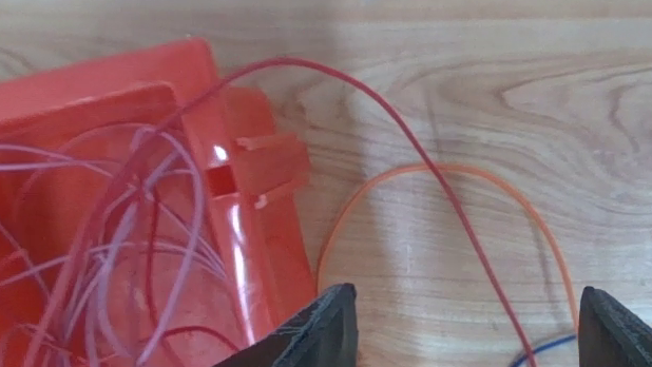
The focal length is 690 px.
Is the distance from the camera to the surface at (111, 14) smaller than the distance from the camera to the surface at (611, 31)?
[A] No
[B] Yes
A
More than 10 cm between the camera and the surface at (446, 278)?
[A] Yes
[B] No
A
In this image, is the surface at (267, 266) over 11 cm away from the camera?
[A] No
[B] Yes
B
